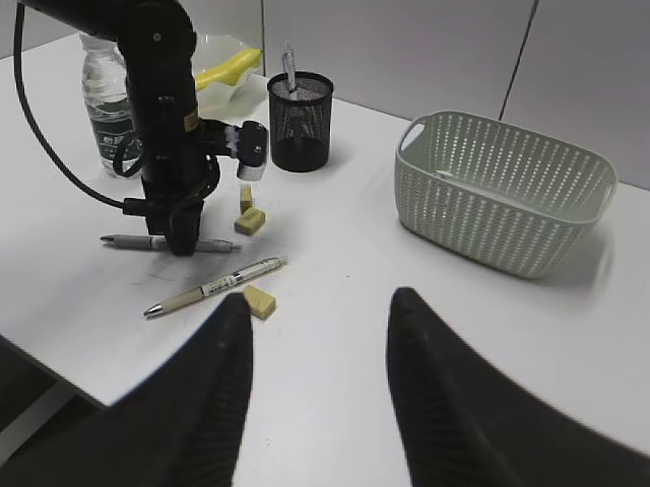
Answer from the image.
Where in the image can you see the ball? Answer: No ball in this image.
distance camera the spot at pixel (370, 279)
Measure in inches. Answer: 19.7 inches.
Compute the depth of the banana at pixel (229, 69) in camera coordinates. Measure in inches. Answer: 29.5 inches.
